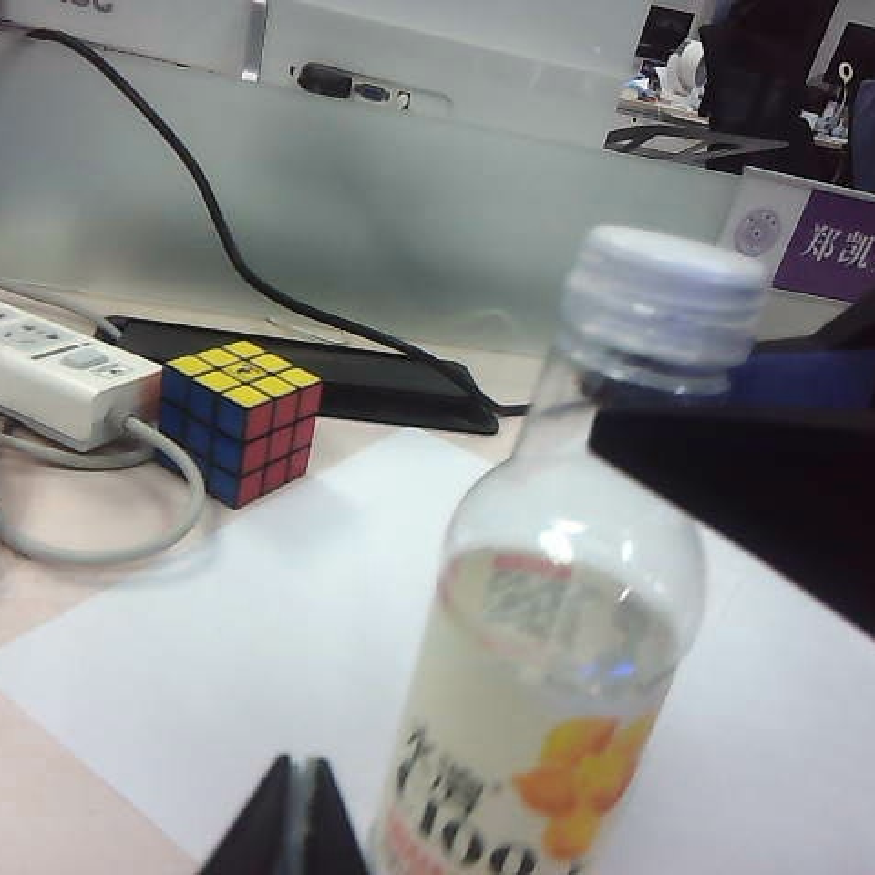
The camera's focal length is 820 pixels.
After a 60 centimetres push forward along its pointing axis, is the end effector still shy of the white power strip at [17, 356]?
no
How far left or right should I steer the arm to line up with the coloured cube at [241, 420] (cm)?
left by 6 centimetres
How far is the coloured cube at [241, 420] in front of your fingers, counting only the direction they point (cm)?
around 27 centimetres
